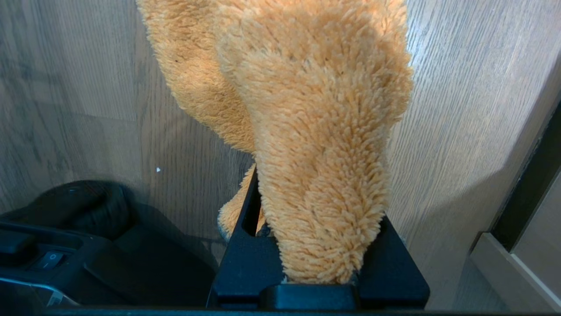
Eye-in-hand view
Tell me how far it is between the surface at x=534, y=26 and the surface at x=428, y=134.
Answer:
Roughly 18.1 centimetres in a straight line.
Camera-to-surface at x=77, y=31 range?
Answer:
Somewhere near 40.2 centimetres.
How far does the brown wood floor at pixel x=69, y=87 sit from the surface at x=77, y=31?
Answer:
My estimate is 8.9 centimetres.
Checking: how far is the surface at x=531, y=297 from the surface at x=509, y=95?
Answer:
I'd say 28.2 centimetres.
Tell me the distance from the camera to the surface at x=33, y=89.
Answer:
Looks like 44.4 centimetres.
